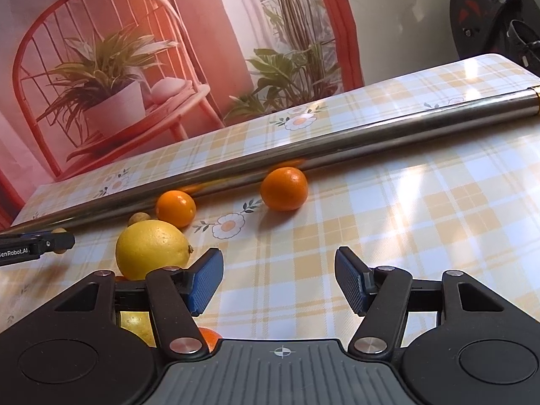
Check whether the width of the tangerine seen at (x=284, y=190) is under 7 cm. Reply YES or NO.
YES
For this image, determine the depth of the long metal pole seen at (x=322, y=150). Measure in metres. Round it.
0.28 m
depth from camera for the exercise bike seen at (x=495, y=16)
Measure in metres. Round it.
0.70 m
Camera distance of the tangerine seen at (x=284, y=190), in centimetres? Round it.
25 cm
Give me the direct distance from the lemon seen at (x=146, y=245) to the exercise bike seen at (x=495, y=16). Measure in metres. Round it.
1.06 m
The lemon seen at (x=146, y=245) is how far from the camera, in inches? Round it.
8 in
